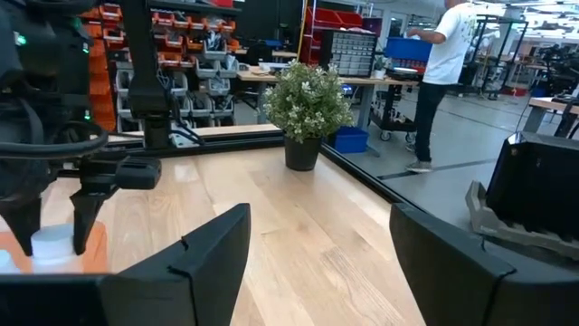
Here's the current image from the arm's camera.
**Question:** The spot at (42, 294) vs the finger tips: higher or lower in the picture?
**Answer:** The spot at (42, 294) is lower in the picture.

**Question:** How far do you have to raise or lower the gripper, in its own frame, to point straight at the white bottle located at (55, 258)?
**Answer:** It's 12.5 cm down in the gripper's frame.

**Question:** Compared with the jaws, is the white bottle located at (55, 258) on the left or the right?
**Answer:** Left for the white bottle located at (55, 258).

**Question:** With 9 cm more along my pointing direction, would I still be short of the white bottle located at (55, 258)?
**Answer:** yes

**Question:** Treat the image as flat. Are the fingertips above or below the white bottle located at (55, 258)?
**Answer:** In the image, the fingertips are above the white bottle located at (55, 258).

